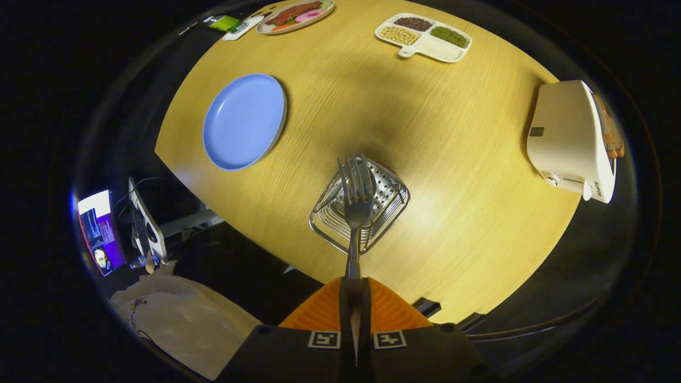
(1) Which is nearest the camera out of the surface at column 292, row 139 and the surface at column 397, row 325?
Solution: the surface at column 397, row 325
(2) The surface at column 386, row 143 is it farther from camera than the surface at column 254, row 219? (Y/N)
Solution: N
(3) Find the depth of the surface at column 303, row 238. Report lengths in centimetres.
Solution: 32.1 cm
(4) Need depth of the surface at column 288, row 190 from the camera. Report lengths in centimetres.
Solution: 31.0 cm
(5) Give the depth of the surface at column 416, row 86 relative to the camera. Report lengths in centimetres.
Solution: 23.9 cm
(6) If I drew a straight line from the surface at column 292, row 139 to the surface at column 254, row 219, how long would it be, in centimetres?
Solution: 18.6 cm
